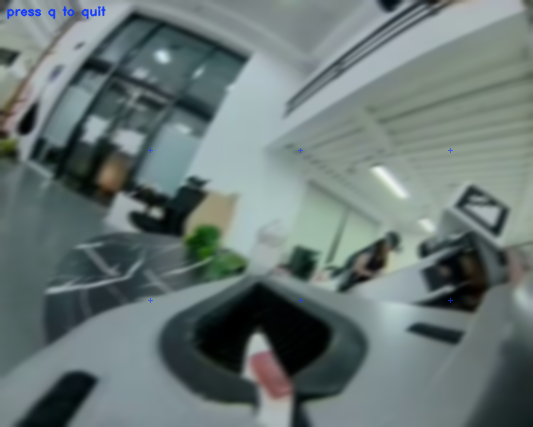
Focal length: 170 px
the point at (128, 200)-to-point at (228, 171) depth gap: 3.4 feet
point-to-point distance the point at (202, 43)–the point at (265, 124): 8.8 feet
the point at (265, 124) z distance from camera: 10.8 feet
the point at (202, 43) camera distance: 9.1 feet
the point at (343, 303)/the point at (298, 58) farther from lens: The point at (298, 58)
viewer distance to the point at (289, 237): 13.0 feet
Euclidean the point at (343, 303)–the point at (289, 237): 13.0 feet
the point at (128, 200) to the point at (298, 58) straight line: 15.2 feet
